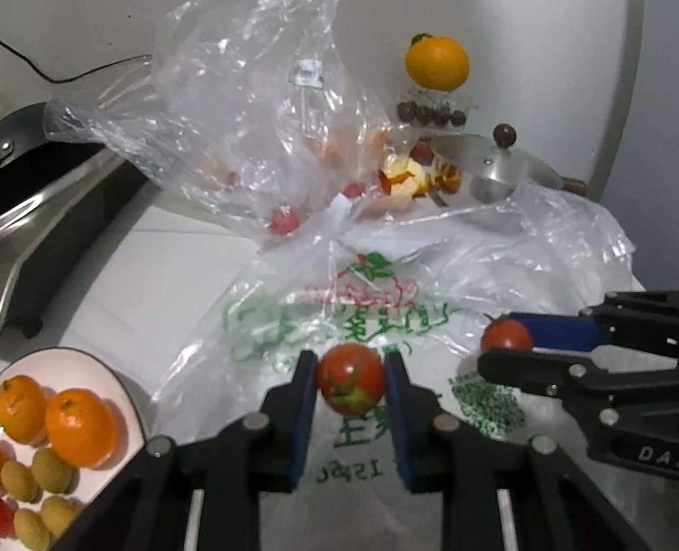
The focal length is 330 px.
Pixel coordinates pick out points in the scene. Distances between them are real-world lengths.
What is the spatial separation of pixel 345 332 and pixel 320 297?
29 mm

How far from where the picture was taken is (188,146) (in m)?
0.283

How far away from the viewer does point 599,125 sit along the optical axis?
0.550m

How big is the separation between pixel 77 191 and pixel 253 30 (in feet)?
0.687

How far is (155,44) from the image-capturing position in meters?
0.162

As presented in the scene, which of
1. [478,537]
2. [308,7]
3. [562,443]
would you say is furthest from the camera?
[308,7]

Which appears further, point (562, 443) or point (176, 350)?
point (176, 350)

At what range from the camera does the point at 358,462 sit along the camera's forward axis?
0.147 m

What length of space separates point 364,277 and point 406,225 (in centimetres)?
4.5

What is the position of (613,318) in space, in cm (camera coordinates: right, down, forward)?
(13.7, 2.1, 11.7)

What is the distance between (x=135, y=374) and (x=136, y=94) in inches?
13.56

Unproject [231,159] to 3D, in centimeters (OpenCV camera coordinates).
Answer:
(-9.6, -10.3, 26.3)

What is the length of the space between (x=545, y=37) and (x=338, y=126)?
1.868 ft

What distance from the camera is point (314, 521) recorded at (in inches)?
4.78

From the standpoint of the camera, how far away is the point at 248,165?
10.31 inches

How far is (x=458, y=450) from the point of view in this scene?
65 mm

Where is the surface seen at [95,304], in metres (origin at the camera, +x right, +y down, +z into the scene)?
(-0.211, 0.024, 0.220)

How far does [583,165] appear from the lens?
62.6 centimetres

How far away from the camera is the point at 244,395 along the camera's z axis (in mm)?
169

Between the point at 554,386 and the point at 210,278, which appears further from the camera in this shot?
the point at 210,278

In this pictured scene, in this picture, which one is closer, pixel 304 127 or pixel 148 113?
pixel 304 127

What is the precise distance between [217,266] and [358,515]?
21.9 centimetres

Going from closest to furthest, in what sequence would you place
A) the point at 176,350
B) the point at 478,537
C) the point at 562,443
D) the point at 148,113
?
the point at 478,537, the point at 562,443, the point at 176,350, the point at 148,113
